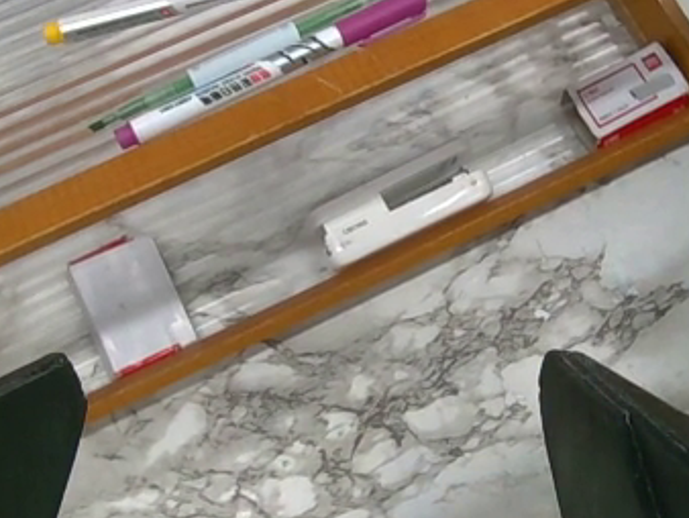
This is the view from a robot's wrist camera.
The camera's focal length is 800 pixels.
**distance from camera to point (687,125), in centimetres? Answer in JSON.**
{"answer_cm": 46.8}

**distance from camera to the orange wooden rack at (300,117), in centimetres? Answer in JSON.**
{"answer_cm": 32.2}

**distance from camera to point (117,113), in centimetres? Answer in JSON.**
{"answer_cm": 32.1}

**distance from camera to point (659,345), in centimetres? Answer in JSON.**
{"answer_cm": 45.3}

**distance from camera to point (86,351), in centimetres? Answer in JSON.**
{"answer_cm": 45.4}

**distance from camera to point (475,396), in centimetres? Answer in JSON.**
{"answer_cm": 44.5}

